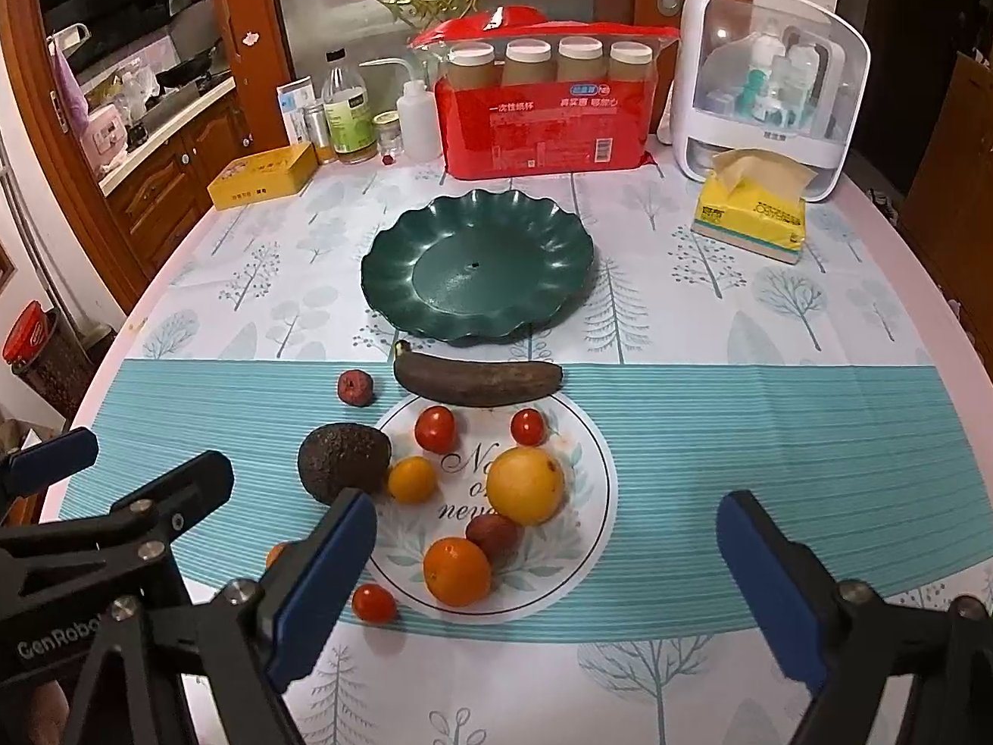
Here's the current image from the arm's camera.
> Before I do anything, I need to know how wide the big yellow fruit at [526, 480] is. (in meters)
0.050 m
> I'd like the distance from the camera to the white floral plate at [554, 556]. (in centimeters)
29.8 cm
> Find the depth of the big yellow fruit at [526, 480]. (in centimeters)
28.6 cm
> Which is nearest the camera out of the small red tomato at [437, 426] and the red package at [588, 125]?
the small red tomato
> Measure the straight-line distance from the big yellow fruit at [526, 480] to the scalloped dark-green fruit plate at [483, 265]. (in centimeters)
26.5 cm
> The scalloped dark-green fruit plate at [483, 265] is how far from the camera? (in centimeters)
47.6 cm
